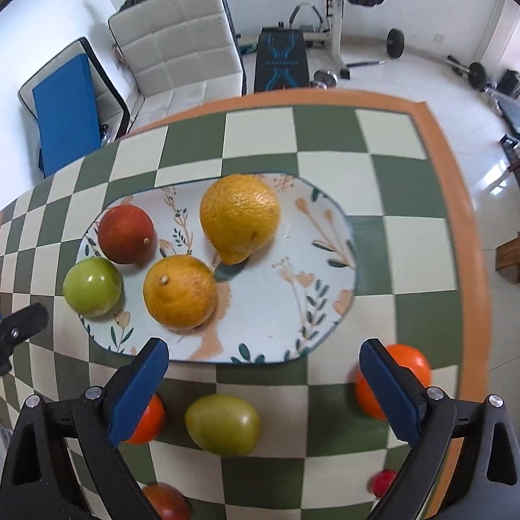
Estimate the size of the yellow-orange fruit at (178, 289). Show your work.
Real size ~ 5.7 cm
Opposite edges: (171, 255), (188, 330)
Apparent size = sqrt((188 - 171)**2 + (330 - 255)**2) = 77 px
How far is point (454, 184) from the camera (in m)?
0.210
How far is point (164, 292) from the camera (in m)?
0.161
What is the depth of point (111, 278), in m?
0.194
